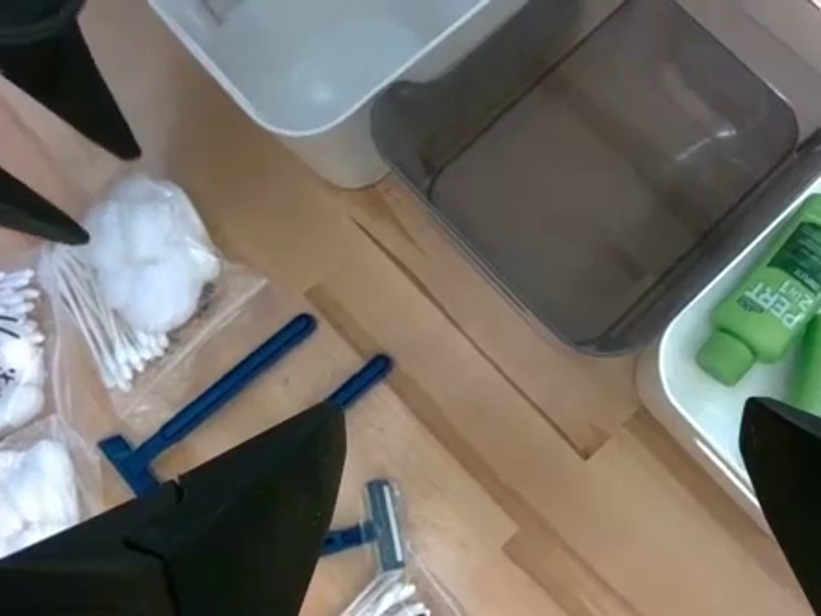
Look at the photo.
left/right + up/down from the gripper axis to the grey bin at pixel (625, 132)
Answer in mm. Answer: 53 right, 42 up
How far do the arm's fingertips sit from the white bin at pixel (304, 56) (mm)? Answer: 285
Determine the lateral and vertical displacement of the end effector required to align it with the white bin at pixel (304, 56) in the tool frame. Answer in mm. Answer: 114 left, 80 up
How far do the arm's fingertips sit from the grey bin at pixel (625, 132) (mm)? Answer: 240
